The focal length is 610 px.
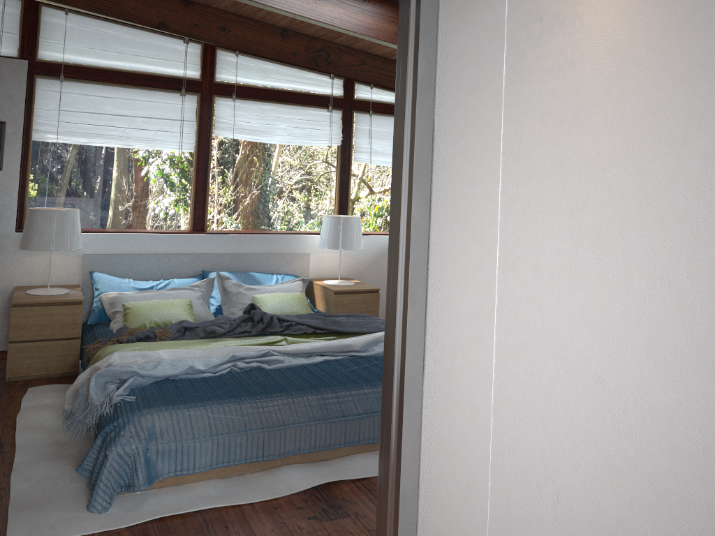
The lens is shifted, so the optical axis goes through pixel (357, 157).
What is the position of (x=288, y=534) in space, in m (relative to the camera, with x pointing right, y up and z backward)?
(-0.27, -1.46, -2.36)

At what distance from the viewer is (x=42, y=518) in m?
2.36

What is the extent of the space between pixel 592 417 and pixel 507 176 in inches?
16.7

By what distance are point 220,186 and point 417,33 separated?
4.23m

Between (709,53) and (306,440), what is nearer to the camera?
(709,53)

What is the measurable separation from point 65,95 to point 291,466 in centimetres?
336

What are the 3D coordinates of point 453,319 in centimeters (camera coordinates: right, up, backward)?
(20, -33, -125)

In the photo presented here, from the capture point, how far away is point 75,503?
2459 mm

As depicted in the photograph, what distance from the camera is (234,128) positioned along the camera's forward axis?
535cm

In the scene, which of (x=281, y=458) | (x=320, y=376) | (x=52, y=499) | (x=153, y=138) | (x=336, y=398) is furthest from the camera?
(x=153, y=138)

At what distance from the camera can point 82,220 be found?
4825 millimetres

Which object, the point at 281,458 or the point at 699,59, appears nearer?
the point at 699,59

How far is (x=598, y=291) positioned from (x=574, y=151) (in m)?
0.22

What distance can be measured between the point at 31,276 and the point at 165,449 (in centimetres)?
252

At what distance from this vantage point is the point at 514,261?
1.10 meters

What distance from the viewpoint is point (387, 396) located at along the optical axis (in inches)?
53.2

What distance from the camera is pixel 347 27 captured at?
14.4ft

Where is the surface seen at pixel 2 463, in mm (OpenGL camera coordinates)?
(-1641, -1416, -2815)

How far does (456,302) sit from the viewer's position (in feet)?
4.09

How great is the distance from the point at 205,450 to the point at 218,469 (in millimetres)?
126

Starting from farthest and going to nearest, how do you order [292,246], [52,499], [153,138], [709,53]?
[292,246], [153,138], [52,499], [709,53]

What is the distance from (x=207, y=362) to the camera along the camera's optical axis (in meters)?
3.35

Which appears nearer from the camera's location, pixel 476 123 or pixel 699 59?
pixel 699 59
